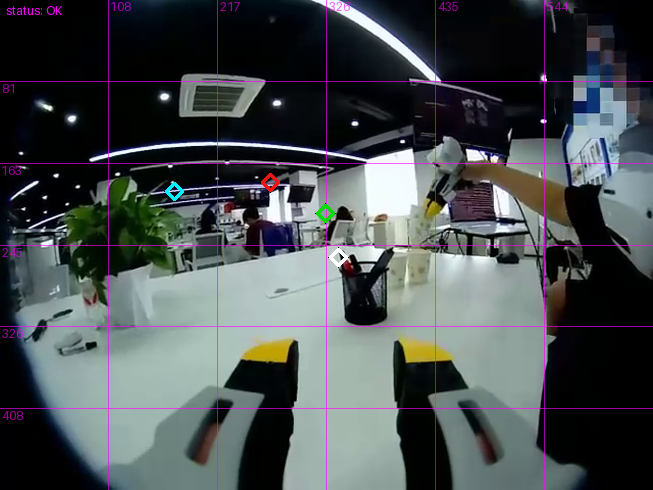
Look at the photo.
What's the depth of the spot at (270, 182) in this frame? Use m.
Roughly 5.54 meters

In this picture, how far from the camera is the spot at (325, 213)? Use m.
Roughly 5.87 meters

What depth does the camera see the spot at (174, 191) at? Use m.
Roughly 4.68 meters

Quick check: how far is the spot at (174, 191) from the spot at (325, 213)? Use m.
Roughly 4.60 meters

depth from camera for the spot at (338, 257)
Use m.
Roughly 0.99 meters

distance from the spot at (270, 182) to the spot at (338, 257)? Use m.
Roughly 5.29 meters

